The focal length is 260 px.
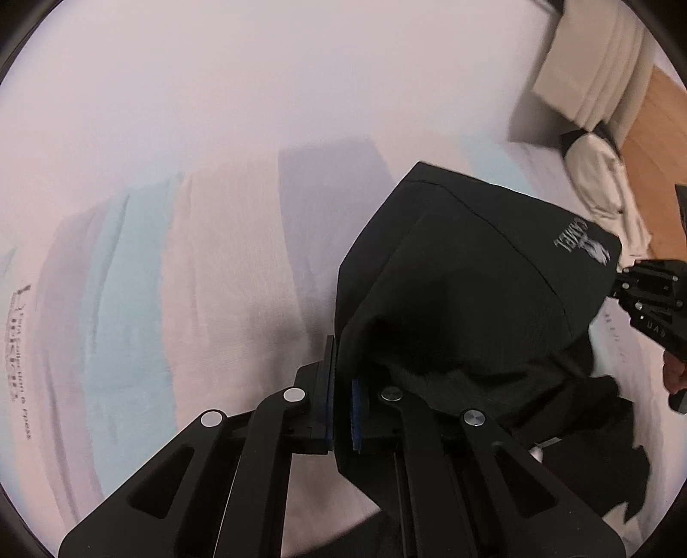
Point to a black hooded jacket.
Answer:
(464, 283)

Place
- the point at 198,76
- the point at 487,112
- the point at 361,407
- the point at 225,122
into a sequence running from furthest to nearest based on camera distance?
the point at 487,112 → the point at 225,122 → the point at 198,76 → the point at 361,407

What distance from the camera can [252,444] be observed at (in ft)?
0.185

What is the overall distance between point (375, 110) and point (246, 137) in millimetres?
219

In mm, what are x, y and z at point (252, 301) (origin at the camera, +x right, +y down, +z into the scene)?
(-94, 20, 271)

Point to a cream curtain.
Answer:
[593,73]

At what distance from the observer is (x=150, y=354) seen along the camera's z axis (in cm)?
23.3

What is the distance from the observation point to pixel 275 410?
70 millimetres

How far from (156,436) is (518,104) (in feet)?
2.773

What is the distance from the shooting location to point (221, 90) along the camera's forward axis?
0.917 ft

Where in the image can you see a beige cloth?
(601,184)

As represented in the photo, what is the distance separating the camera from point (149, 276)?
27.3cm

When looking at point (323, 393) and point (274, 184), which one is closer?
point (323, 393)

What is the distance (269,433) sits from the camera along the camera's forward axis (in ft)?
0.198

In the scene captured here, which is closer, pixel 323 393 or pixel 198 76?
pixel 323 393

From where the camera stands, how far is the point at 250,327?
10.22 inches

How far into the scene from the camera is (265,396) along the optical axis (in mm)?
230

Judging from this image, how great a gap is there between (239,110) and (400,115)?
10.79 inches

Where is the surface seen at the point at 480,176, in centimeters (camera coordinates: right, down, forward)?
(24.1, -18.4, 38.7)

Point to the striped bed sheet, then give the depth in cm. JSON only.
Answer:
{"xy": [180, 275], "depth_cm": 27.7}

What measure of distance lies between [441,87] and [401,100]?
0.282 feet
